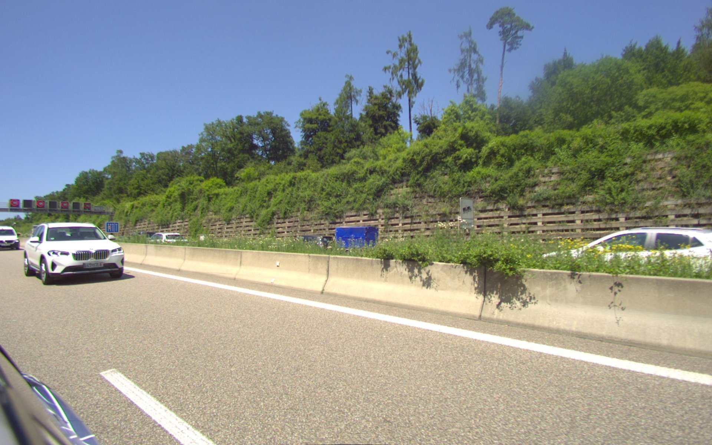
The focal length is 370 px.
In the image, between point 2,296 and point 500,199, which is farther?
point 500,199

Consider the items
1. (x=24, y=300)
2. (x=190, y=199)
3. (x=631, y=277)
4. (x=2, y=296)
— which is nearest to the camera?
(x=631, y=277)

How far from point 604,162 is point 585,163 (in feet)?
3.86

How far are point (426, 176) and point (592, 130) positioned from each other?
1299 cm

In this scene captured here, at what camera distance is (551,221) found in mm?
25984

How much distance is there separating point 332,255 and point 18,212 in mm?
86894

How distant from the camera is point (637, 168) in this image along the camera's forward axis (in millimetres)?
23512

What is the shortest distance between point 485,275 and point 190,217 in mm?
64385

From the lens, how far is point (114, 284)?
394 inches

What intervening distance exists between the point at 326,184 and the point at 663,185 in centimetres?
2920

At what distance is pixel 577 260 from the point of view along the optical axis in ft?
18.4

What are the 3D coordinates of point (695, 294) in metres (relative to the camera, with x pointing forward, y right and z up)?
(4.21, 3.92, -0.82)

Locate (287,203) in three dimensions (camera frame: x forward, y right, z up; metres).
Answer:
(45.48, -7.73, 2.10)

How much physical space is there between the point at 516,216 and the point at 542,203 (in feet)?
6.87

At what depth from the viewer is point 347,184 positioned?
131ft

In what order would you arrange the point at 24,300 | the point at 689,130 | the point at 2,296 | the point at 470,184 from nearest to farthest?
the point at 24,300 → the point at 2,296 → the point at 689,130 → the point at 470,184

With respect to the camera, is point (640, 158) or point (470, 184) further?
point (470, 184)

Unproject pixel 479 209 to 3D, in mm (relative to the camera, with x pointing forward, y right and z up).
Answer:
(29591, 10319, 909)

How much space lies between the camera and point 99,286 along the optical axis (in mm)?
9676

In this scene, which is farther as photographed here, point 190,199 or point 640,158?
point 190,199

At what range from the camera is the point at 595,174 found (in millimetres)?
24850

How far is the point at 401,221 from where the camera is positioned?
3428 cm

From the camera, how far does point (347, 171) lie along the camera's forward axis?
3915cm
